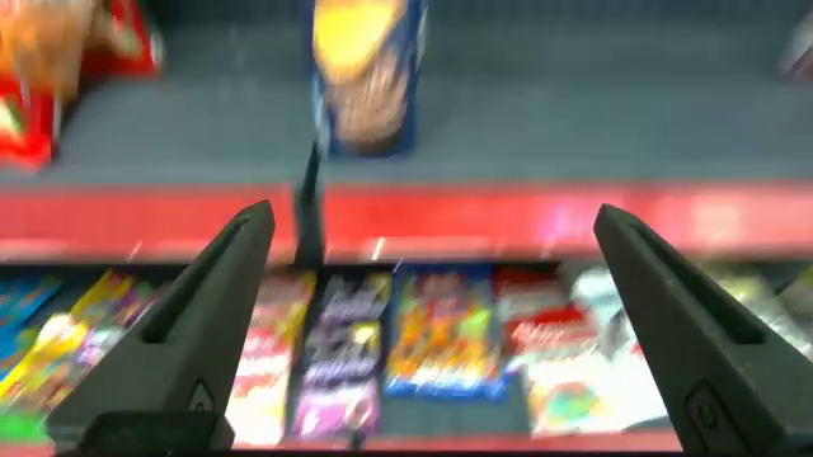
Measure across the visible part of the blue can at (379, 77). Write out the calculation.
True span ≈ 5.7 cm
Edge pixels: (313, 77), (416, 77)
Span in the image = 416 - 313 = 103 px
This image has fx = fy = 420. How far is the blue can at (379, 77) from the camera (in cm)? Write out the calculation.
Depth = focal length * true span / span in the image = 420 * 5.7 / 103 = 23.2 cm
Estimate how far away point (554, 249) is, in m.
0.259
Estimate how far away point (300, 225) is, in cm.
25.5
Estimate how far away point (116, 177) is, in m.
0.254
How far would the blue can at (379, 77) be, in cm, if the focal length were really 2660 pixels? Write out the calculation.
Depth = focal length * true span / span in the image = 2660 * 5.7 / 103 = 147.2 cm
